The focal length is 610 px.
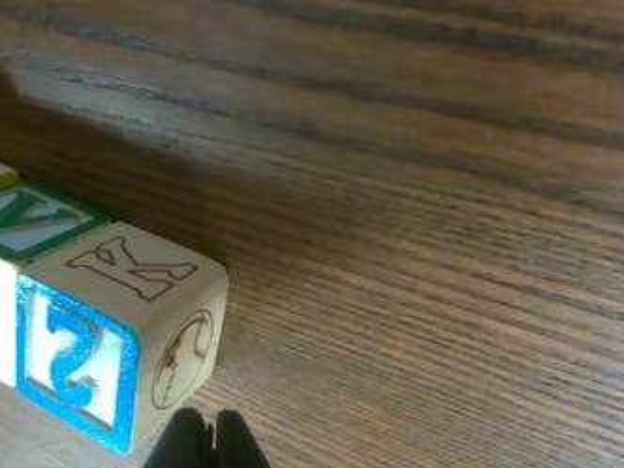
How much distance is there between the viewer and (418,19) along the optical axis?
0.320 ft

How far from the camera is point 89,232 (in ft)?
0.40

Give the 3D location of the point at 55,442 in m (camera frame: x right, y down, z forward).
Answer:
(-0.075, 0.061, 0.169)

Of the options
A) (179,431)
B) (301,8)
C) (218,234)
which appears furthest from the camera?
(218,234)

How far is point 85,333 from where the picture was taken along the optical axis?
104 mm

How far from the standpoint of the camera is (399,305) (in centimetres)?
11.4

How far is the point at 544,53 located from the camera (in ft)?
0.30

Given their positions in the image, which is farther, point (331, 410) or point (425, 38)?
point (331, 410)

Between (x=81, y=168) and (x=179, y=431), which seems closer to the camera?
(x=179, y=431)

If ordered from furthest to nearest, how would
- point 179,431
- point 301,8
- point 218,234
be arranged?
point 218,234 > point 301,8 > point 179,431

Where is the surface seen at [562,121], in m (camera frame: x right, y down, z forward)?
(0.036, -0.016, 0.095)

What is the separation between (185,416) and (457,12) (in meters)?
0.07

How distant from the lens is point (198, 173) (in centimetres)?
12.1

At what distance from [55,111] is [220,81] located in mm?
44

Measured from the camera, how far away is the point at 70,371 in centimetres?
10.9

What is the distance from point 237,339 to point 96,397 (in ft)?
0.11

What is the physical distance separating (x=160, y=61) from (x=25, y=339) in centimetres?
6.1

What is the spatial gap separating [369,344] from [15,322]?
0.223 ft

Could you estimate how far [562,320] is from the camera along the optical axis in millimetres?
104

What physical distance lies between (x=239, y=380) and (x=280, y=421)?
0.01 metres

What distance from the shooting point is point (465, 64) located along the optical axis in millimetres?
97

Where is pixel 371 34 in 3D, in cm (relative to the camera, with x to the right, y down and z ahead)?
(0.9, -3.2, 10.1)

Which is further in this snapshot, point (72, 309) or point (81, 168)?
point (81, 168)
